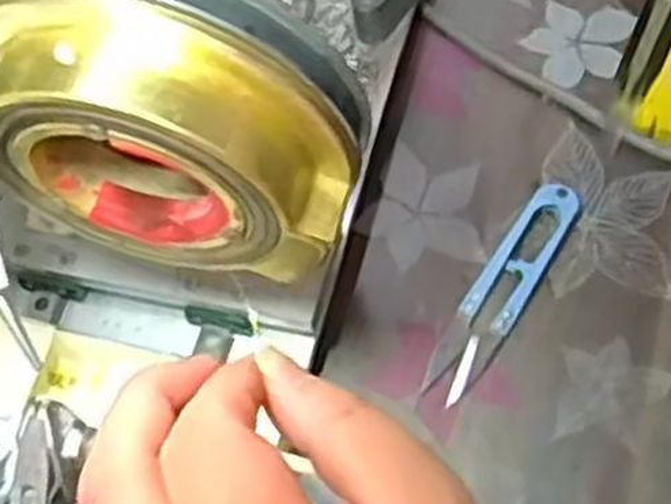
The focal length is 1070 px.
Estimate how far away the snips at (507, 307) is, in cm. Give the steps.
Endpoints: (558, 182), (422, 399)
Actual size ≈ 10.4 cm
Apparent size = √((558 − 422)² + (399 − 182)²) = 256 px
Depth = focal length × actual size / apparent size = 1070 × 10.4 / 256 = 43.5 cm
